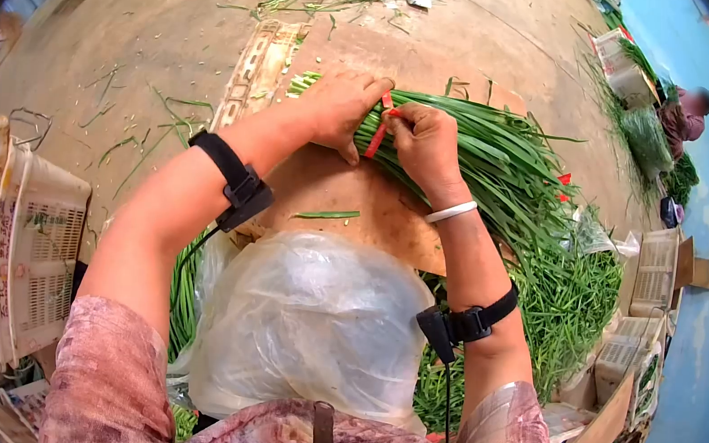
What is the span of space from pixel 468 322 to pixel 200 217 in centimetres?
27.9

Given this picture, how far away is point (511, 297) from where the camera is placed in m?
0.249

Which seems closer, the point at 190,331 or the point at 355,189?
the point at 355,189

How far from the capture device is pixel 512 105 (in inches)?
18.03

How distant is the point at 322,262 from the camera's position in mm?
312

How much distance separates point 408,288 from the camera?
338 mm

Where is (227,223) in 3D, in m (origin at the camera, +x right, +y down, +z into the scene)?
(-0.135, 0.001, 0.272)

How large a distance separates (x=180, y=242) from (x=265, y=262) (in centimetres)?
13.6

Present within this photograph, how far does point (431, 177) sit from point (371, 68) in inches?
10.50

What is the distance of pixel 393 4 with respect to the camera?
884mm

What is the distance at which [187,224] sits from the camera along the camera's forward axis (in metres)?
0.193

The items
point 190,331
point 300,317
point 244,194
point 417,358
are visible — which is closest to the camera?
point 244,194

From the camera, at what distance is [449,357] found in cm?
28.9

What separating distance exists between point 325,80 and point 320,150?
103mm

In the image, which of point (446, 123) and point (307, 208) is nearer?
point (446, 123)

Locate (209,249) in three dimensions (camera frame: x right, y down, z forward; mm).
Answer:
(-291, 54, 495)

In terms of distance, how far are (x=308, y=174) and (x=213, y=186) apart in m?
0.183

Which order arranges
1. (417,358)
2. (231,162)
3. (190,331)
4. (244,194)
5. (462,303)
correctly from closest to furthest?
(231,162), (244,194), (462,303), (417,358), (190,331)

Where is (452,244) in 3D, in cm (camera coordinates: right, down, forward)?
(10.1, 2.3, 27.2)

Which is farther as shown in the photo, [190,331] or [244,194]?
[190,331]

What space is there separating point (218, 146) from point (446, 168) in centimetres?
21.3

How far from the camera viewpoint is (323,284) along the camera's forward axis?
0.301 m

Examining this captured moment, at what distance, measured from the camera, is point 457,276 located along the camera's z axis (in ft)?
0.886
